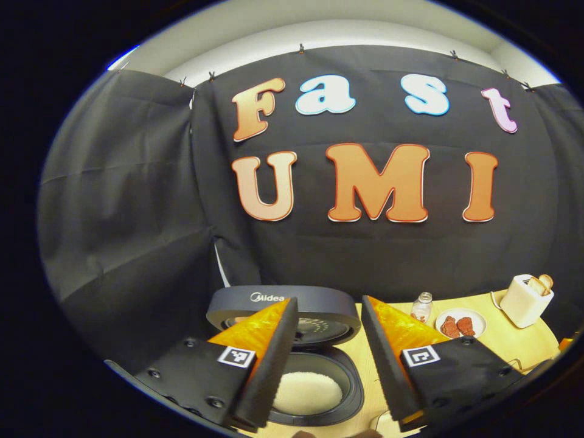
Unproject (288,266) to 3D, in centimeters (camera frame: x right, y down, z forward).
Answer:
(-2.0, 24.6, 86.1)

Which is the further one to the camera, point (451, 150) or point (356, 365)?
point (451, 150)

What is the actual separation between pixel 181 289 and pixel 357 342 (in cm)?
77.3

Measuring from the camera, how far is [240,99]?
0.759 meters

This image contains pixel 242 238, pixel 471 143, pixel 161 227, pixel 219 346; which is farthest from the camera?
pixel 242 238

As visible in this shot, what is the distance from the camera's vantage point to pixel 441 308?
0.500 m

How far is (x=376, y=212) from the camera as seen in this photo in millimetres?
621

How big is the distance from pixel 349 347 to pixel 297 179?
27.16 inches

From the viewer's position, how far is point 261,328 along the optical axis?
10.3 centimetres

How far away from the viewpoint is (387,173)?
1.887ft

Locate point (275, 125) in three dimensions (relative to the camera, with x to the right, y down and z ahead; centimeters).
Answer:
(-8.1, -43.6, 71.5)

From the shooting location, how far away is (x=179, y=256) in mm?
760

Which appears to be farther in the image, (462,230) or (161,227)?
(161,227)

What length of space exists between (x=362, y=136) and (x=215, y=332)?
55.58 inches

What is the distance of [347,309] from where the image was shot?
0.193 meters

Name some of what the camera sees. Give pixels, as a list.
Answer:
- rice cooker (316, 385)

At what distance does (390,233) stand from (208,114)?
1116 millimetres

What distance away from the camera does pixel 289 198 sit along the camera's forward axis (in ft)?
2.505
